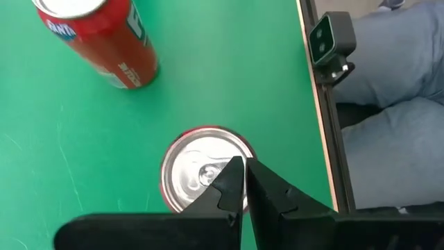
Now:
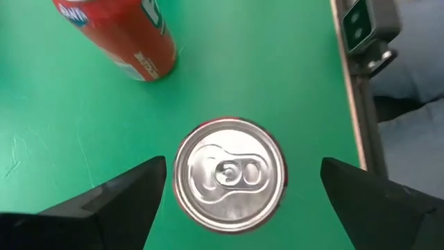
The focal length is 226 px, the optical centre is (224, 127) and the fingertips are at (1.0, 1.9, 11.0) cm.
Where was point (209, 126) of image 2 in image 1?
[191, 135]
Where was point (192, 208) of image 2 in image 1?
[178, 206]
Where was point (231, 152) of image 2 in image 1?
[212, 157]
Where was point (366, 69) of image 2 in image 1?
[330, 79]
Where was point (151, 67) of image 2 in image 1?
[134, 76]
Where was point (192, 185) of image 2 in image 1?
[178, 186]
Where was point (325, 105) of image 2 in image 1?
[295, 111]
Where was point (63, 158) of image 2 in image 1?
[44, 165]
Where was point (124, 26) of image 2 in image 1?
[110, 40]
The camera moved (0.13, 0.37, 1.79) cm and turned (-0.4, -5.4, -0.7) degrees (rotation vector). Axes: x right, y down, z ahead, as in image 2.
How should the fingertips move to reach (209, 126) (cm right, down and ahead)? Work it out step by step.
Match in image 1: (191, 135)
Lens distortion: small
Without the rotation = (191, 135) rotated by (0.4, 5.4, 0.7) degrees = (212, 133)
Shift in y = 133 - 126 = 7 px, too small to triangulate
Depth by eye: about 11.1 cm
Right of the camera = (x - centre x) * depth / focal length = (209 - 224) * 11.1 / 226 = -0.7 cm
Down from the camera = (y - centre y) * depth / focal length = (126 - 127) * 11.1 / 226 = 0.0 cm
From the fingertips = (right, down, depth) - fingertips = (-0.7, 0.0, 11.1) - (1.0, 1.9, 11.0) = (-1.7, -1.9, 0.1) cm
Would the fingertips close on that exact spot? maybe
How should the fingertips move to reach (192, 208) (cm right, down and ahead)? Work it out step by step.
Match in image 1: (178, 206)
Lens distortion: small
Without the rotation = (178, 206) rotated by (0.4, 5.4, 0.7) degrees = (199, 203)
Shift in x = 199 - 192 = 7 px, too small to triangulate
Depth by eye: about 10.4 cm
Right of the camera = (x - centre x) * depth / focal length = (192 - 224) * 10.4 / 226 = -1.5 cm
Down from the camera = (y - centre y) * depth / focal length = (208 - 127) * 10.4 / 226 = 3.7 cm
From the fingertips = (right, down, depth) - fingertips = (-1.5, 3.7, 10.4) - (1.0, 1.9, 11.0) = (-2.5, 1.8, -0.6) cm
Would the fingertips close on that exact spot? maybe
